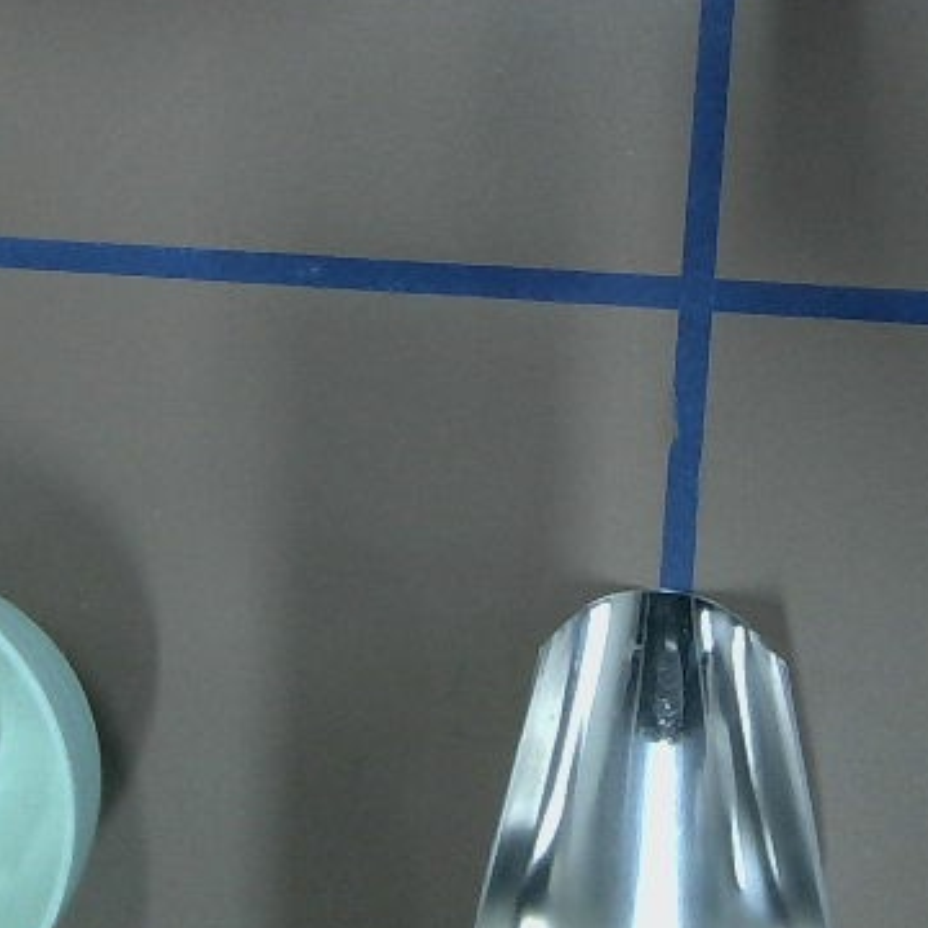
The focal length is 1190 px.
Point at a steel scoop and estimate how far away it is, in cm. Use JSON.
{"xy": [653, 831], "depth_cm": 33.1}
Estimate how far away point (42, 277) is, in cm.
38.1
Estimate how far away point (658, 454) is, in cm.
36.1
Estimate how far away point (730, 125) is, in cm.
36.0
